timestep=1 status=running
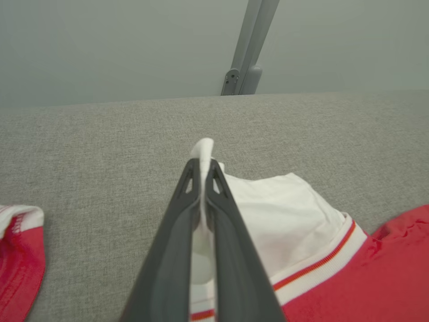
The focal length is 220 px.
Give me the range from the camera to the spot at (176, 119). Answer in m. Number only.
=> 0.231
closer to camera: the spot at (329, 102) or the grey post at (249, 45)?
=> spot at (329, 102)
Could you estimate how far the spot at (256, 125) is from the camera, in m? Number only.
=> 0.247
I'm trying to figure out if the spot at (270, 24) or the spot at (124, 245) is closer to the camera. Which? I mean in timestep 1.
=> spot at (124, 245)
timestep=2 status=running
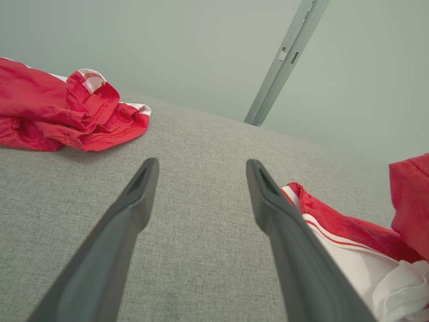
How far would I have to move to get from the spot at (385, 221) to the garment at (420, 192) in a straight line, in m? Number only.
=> 0.173
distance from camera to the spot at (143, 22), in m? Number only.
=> 0.574
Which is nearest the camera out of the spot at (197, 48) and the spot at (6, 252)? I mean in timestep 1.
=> spot at (6, 252)
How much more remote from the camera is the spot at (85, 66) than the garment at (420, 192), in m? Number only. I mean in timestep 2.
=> 0.426
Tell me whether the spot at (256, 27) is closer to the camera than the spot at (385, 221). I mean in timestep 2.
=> no
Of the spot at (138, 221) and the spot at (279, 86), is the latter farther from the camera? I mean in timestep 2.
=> yes
